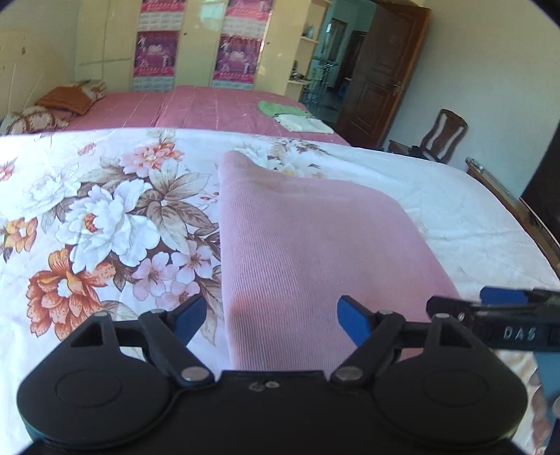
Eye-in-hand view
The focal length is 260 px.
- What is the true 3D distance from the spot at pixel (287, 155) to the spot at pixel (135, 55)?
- Approx. 2187mm.
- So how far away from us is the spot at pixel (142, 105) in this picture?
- Approx. 1275mm.
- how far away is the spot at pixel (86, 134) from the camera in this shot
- Approx. 348mm.
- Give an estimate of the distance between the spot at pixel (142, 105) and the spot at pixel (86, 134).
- Approx. 1191mm.
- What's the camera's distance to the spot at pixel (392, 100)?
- Approx. 2325mm.
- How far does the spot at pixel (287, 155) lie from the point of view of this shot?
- Approx. 417mm.
